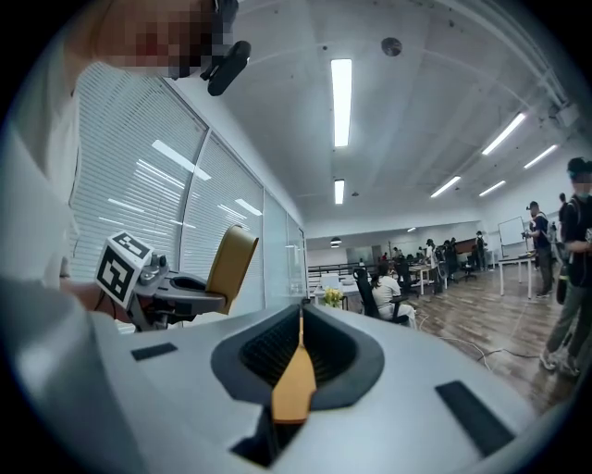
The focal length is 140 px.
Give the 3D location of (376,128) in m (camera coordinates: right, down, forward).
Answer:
(1.571, -2.225, 2.241)

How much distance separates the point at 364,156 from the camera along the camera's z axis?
3074 millimetres

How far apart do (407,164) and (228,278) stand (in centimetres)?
485.9

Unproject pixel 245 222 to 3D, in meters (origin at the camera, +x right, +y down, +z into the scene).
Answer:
(-0.613, -0.150, 1.510)

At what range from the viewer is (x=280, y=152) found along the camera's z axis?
2.860 meters

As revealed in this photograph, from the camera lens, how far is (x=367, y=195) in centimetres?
477.8

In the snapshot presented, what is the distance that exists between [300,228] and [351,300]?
2.747 m

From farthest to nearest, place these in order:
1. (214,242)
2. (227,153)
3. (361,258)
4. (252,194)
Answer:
(361,258)
(252,194)
(227,153)
(214,242)

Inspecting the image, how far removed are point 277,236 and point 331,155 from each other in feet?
7.773

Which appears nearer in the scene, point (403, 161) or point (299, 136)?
point (299, 136)

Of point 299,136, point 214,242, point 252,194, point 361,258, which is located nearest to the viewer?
point 214,242

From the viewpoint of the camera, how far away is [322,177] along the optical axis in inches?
151.03

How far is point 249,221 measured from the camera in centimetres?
158.7

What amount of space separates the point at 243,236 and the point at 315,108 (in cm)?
281.0

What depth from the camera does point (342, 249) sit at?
5.418 metres

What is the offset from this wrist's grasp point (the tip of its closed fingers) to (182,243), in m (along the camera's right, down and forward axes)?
(-0.757, -0.007, 0.645)

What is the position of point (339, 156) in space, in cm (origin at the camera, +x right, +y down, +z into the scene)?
(98.9, -195.3, 310.7)

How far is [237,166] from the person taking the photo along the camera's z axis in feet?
4.610

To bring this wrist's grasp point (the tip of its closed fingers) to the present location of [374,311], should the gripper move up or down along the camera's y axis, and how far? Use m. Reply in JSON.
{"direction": "down", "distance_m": 0.884}

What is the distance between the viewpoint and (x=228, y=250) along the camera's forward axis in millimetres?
197

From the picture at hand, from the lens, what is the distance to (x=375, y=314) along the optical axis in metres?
1.472

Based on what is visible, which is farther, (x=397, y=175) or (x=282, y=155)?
(x=397, y=175)

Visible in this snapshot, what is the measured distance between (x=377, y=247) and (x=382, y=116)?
4.479 m

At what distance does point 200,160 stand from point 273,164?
1.864 metres

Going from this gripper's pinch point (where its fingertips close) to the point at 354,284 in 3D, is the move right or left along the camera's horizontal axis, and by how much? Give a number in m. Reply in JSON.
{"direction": "right", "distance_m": 1.106}

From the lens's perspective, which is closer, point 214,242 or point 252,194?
point 214,242

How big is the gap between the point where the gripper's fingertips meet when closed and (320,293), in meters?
2.345
